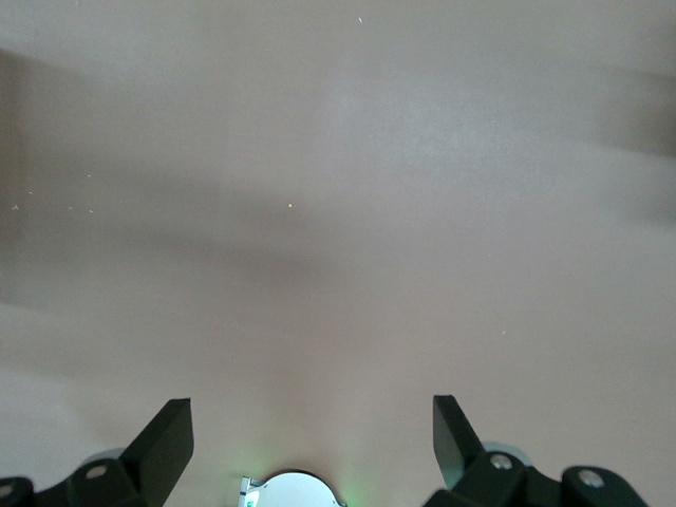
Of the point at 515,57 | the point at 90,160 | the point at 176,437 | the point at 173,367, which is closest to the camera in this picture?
the point at 176,437

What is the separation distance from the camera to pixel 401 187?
23.78 inches

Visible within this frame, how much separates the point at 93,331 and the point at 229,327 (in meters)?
0.236

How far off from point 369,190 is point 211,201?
0.786 ft

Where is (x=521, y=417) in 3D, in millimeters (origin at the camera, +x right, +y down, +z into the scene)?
(303, 273, 680)

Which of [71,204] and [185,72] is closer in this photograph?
[185,72]

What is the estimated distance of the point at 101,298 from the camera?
66.9cm

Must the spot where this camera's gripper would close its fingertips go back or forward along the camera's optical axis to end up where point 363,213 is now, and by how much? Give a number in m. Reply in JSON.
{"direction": "forward", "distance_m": 0.452}

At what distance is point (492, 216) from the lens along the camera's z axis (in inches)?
23.90

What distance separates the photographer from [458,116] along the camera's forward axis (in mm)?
578

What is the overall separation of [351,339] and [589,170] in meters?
0.437

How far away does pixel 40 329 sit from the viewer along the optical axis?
27.06 inches

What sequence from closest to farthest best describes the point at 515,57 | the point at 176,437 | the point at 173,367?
the point at 176,437, the point at 515,57, the point at 173,367

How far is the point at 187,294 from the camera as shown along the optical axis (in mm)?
659

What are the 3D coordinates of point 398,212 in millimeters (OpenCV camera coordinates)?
(87, -63, 613)

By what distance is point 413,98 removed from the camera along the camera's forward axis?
1.888 feet

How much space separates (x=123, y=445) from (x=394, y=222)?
628mm

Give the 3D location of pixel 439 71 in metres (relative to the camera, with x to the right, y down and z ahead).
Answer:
(0.138, -0.256, 0.565)

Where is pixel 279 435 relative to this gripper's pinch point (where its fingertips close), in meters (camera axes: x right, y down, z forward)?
(-0.096, 0.256, 0.548)

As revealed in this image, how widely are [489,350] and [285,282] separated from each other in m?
0.344

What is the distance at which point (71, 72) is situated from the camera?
1.934ft

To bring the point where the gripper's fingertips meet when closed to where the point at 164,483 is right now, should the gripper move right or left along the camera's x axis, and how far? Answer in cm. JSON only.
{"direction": "left", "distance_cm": 4.4}

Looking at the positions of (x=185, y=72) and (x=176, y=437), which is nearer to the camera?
(x=176, y=437)

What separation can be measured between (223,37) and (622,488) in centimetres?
63.8

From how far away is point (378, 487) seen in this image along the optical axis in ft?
2.382

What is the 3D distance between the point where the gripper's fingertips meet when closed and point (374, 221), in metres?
0.471

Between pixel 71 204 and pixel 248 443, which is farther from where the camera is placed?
pixel 248 443
